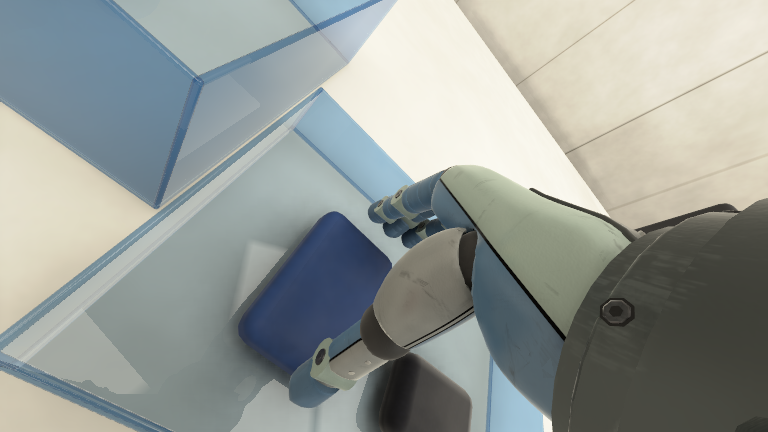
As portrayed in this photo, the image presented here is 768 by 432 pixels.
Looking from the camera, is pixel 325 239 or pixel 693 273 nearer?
pixel 693 273

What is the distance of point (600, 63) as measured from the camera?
0.818 meters

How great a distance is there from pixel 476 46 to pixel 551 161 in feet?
1.138

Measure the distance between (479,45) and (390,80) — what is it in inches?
20.97

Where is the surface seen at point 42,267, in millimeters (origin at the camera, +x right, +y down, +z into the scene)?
(-129, 19, 111)

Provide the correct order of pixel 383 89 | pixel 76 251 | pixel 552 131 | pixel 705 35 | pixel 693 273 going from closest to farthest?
pixel 693 273, pixel 76 251, pixel 383 89, pixel 705 35, pixel 552 131

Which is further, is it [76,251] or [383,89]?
[383,89]

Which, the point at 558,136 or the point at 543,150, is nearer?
the point at 543,150

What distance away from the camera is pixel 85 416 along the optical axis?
0.342ft

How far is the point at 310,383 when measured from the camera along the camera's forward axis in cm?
10.6

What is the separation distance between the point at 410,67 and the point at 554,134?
0.778 metres

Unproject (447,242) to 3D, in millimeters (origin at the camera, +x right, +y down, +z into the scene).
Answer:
(17, 7, 78)

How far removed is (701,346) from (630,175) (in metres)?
1.257

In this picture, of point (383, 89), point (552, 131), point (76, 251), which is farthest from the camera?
point (552, 131)

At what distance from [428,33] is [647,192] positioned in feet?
3.242

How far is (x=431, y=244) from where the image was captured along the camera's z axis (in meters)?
0.081

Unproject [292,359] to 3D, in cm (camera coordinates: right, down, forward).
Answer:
(-4.2, 6.5, 13.4)

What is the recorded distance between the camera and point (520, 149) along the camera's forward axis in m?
0.615

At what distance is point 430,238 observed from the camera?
0.084 meters

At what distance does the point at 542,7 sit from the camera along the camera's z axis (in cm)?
77.8

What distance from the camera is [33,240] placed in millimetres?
113

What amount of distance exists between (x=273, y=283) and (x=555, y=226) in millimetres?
127

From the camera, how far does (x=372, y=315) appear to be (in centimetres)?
9.4
